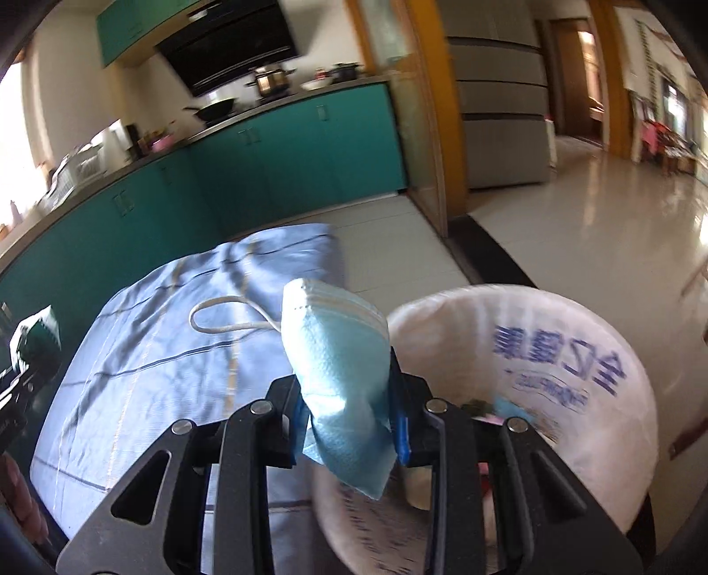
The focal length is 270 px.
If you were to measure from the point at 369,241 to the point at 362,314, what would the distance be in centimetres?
126.8

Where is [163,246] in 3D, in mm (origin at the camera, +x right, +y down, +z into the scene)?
(-915, -201, 1099)

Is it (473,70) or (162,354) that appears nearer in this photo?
(162,354)

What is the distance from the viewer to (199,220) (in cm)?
145.8

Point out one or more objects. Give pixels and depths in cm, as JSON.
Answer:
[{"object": "pale blue pleated face mask", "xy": [341, 367], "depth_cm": 8.1}]

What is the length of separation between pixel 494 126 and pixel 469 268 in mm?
992

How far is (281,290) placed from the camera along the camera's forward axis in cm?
30.0

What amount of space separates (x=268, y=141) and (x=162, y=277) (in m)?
1.335

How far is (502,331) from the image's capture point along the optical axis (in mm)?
253

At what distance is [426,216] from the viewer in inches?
54.46

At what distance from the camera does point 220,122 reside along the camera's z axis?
1302 mm

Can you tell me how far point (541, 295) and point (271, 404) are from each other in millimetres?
256

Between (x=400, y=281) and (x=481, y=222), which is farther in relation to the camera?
(x=481, y=222)

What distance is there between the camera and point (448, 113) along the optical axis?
0.967 meters

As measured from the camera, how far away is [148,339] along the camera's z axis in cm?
29.4

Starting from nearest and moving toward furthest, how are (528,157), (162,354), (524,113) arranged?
(162,354), (524,113), (528,157)

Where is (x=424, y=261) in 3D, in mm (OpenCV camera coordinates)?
(312, -110, 1120)

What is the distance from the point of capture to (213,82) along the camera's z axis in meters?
1.428
